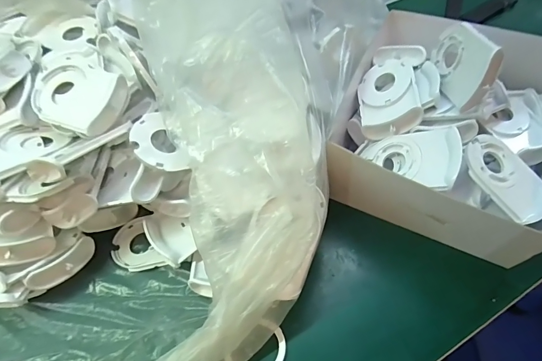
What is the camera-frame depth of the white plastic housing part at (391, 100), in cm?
35.1
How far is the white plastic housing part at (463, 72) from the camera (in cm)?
32.3
